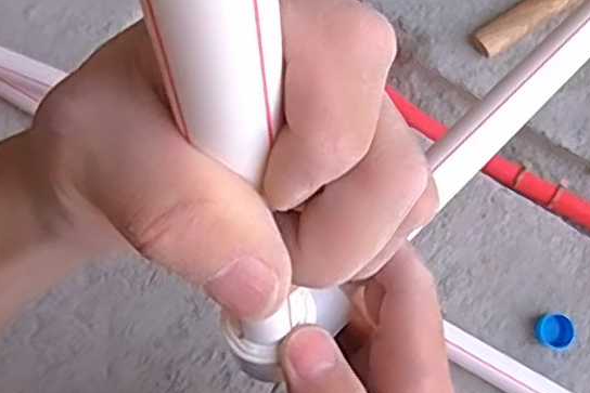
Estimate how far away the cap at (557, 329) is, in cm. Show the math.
Edges: (533, 332), (576, 332)
True span ≈ 3.5 cm
Apparent span = 576 − 533 = 43 px
Focal length ≈ 710 px
Distance = focal length × true span / apparent span = 710 × 3.5 / 43 = 57.8 cm
